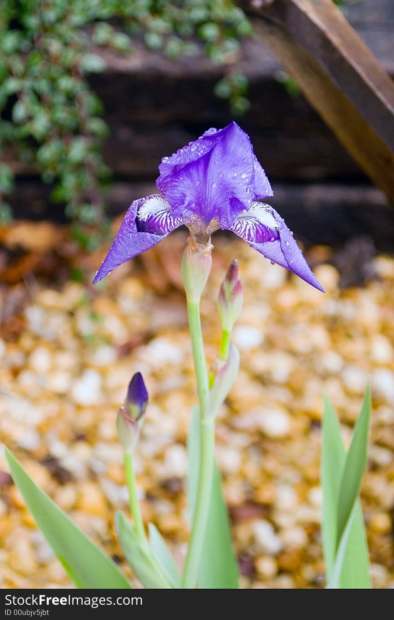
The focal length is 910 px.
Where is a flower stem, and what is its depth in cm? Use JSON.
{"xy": [205, 452], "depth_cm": 43.4}
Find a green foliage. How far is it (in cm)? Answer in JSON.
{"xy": [344, 501], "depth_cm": 48.8}
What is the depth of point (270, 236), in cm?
38.8
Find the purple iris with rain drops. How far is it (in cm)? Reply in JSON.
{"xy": [210, 204], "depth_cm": 38.4}
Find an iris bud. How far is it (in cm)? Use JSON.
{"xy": [132, 413], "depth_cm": 44.6}
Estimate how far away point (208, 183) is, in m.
0.379
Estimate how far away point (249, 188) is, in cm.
38.0
